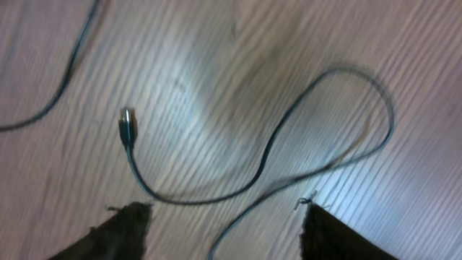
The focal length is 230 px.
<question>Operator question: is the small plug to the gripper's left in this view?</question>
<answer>yes</answer>
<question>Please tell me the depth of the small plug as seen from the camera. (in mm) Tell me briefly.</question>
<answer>261 mm.</answer>
